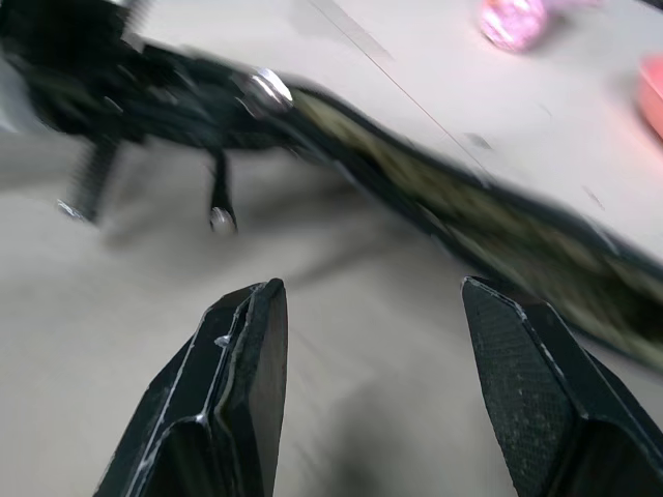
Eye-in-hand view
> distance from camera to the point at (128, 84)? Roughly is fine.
That's 6 in.
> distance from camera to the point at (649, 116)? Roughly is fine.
That's 12 in.
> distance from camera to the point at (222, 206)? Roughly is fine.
That's 7 in.
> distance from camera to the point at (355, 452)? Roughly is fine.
That's 5 in.
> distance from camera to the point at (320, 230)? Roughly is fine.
That's 8 in.
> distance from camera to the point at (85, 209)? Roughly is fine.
That's 7 in.
